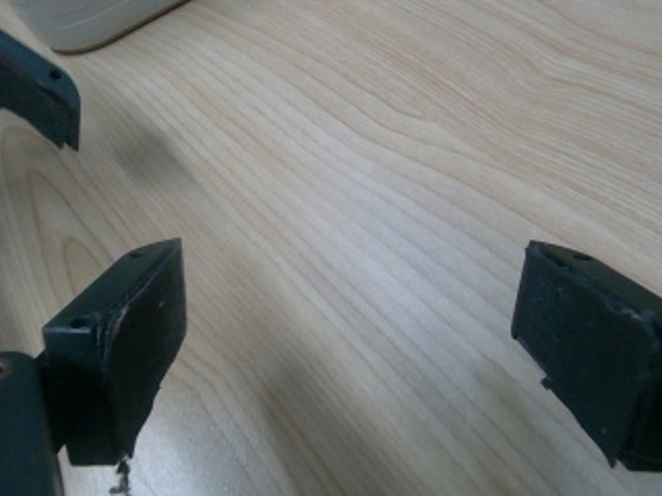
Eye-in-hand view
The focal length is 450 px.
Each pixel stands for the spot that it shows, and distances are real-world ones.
Prompt: How far from the spot at pixel (255,125) is the spot at pixel (44,25)?
Response: 12.9 cm

Prompt: How far from the spot at pixel (483,174) is the spot at pixel (280,459)?
Response: 10.8 cm

Prompt: How far from the spot at pixel (269,94) is the spot at pixel (520,459)?
Response: 15.9 cm

Prompt: Compute the depth of the spot at pixel (269,94) in camera coordinates.
Response: 19.1 cm

Prompt: What's the camera depth reading for the spot at pixel (255,125)?
Response: 18.1 cm

Prompt: distance camera the spot at pixel (565,451)
Response: 10.5 cm

Prompt: Which has the larger distance to the camera, the spot at pixel (280,459) or the spot at pixel (483,174)?
Response: the spot at pixel (483,174)

